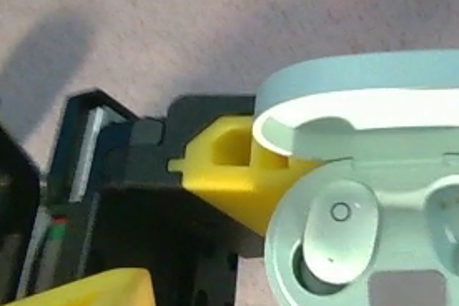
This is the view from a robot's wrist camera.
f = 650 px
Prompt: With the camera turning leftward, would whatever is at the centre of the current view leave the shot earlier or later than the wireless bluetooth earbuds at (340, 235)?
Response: Later.

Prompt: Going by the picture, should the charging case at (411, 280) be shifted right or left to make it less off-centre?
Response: Left.

